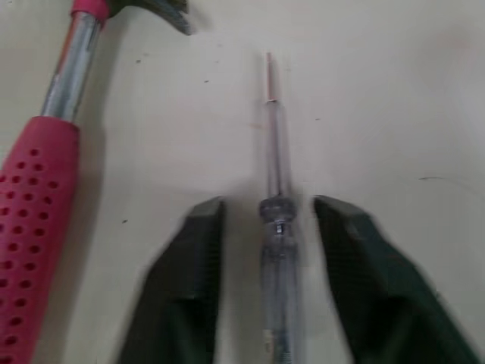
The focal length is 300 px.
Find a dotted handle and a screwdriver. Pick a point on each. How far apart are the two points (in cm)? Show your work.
Dotted handle: at (39, 170), depth ~ 9.1 cm
Screwdriver: at (278, 208), depth ~ 9.2 cm
Offset across the image ~ 7.5 cm
Depth offset = 9.2 - 9.1 = 0.1 cm
Distance = sqrt(offset across the image**2 + depth offset**2) = sqrt(7.5**2 + 0.1**2) = 7.5 cm
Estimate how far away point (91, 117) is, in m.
0.106
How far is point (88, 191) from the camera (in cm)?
9.9
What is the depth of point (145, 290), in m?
0.062
